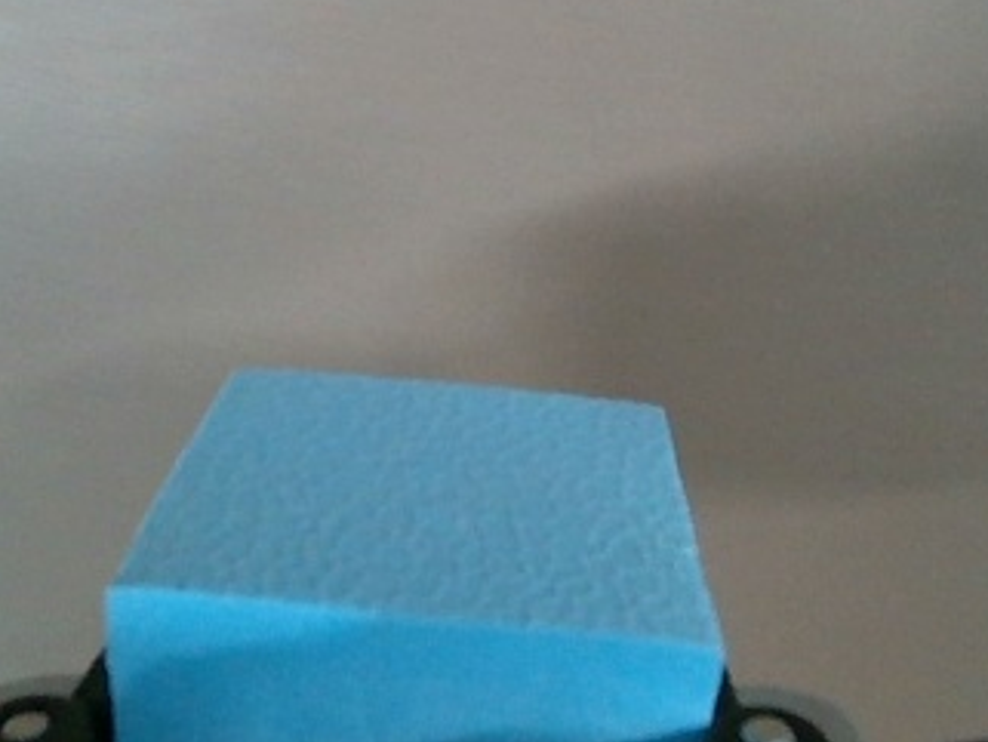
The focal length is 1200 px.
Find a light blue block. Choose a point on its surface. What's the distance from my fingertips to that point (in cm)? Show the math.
Where the fingertips would meet: pixel (424, 667), depth ≈ 16.4 cm
Light blue block: pixel (417, 641), depth ≈ 11.1 cm
Ahead = object depth − fingertip depth = 11.1 − 16.4 = -5.3 cm
Right of the fingertips ≈ 0.3 cm
Down from the fingertips ≈ -2.2 cm
Distance = √(ahead² + right² + down²) = √((-5.3)² + 0.3² + (-2.2)²) = 5.7 cm
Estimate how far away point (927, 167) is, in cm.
22.5
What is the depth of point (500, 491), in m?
0.136
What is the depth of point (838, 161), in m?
0.225
